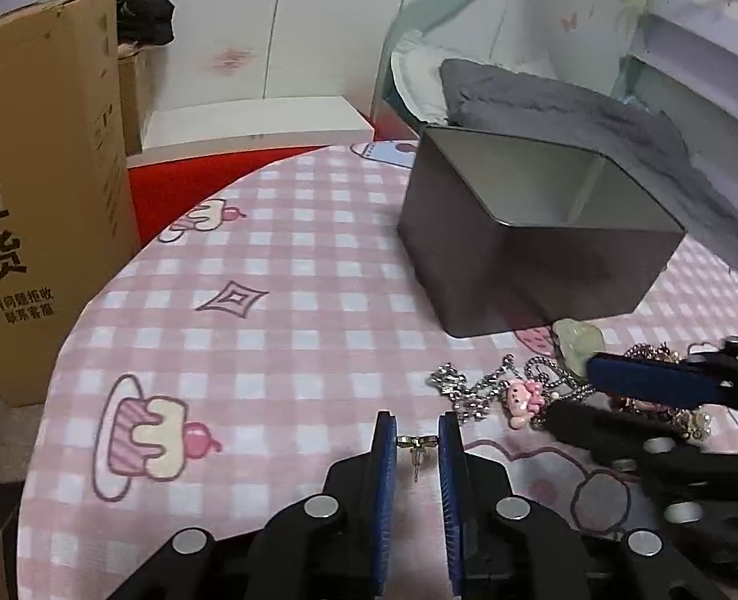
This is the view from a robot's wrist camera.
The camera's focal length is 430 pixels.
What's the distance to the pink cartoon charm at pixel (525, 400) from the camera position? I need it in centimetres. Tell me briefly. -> Along the camera's viewing axis, the pink cartoon charm at pixel (525, 400) is 17.2 centimetres out.
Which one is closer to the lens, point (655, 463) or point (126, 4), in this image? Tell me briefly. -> Between point (655, 463) and point (126, 4), the one more in the foreground is point (655, 463).
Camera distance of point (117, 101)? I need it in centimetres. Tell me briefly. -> The camera is separated from point (117, 101) by 73.6 centimetres.
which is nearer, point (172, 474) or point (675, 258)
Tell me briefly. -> Between point (675, 258) and point (172, 474), the nearer to the camera turns out to be point (172, 474).
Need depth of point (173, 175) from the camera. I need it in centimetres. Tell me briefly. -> The estimated depth of point (173, 175) from the camera is 96.1 centimetres.
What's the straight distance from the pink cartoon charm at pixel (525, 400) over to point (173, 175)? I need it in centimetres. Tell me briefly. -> The distance from the pink cartoon charm at pixel (525, 400) to point (173, 175) is 102.6 centimetres.
